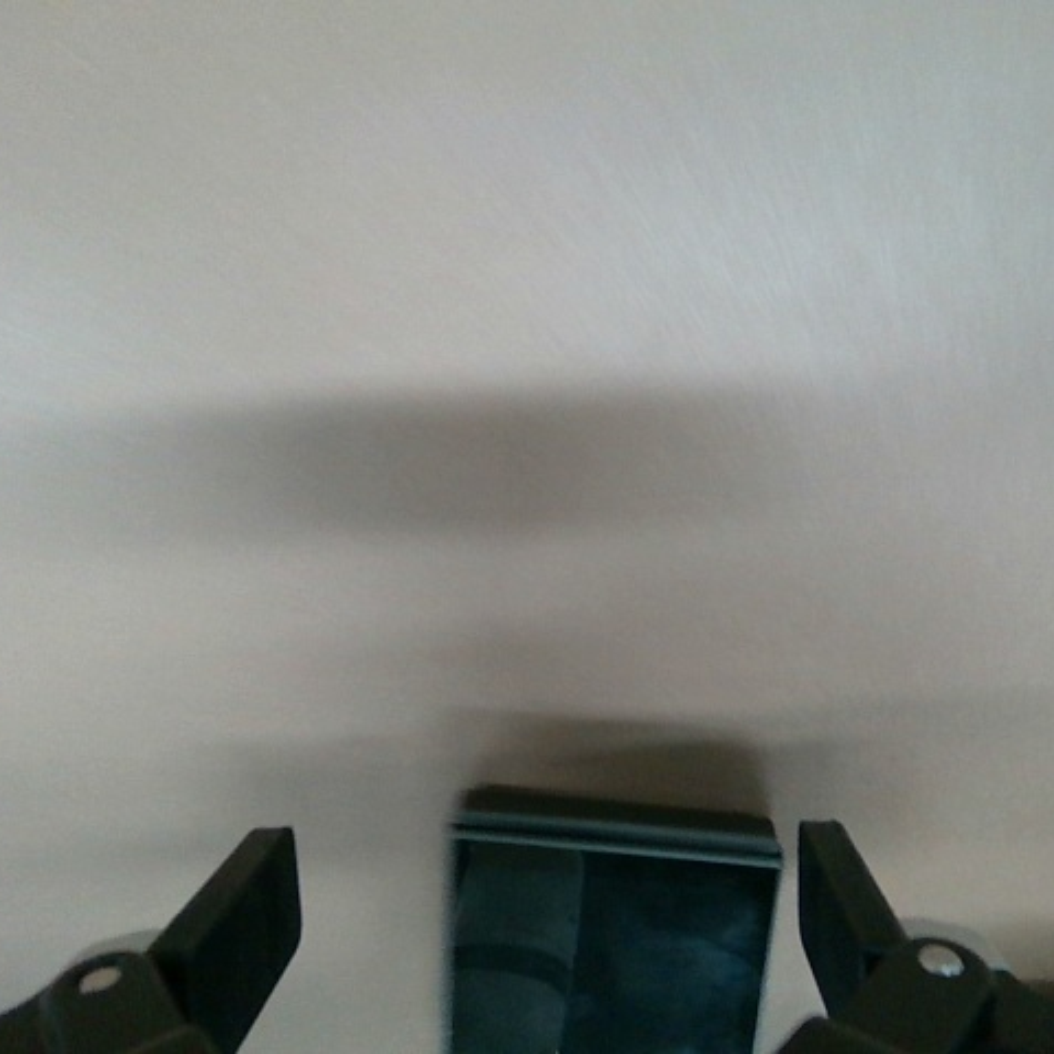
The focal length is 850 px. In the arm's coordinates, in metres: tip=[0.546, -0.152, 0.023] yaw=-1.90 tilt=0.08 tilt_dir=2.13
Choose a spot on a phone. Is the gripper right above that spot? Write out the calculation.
Phone: at (611, 923)
Going straight down, the gripper lands at: (554, 813)
Error right in the image ≈ 0.012 m
Error up in the image ≈ -0.022 m
Image right, in the arm's axes = (cos(yaw), sin(yaw)) = (cos(-1.90), sin(-1.90)) = (-0.323, -0.946)
Image up, in the arm's axes = (-sin(yaw), cos(yaw)) = (0.946, -0.323)
Move = error right × image right + error up × image up = 0.012 × (-0.323, -0.946) + (-0.022) × (0.946, -0.323) = (-0.025, -0.004) m
Goal = tip + move = (0.546, -0.152) + (-0.025, -0.004) = (0.521, -0.156) m
Distance to move = √((-0.025)² + (-0.004)²) = 0.025 m
Lined up (within 0.02 m)? 0.025 ≥ 0.02, so no
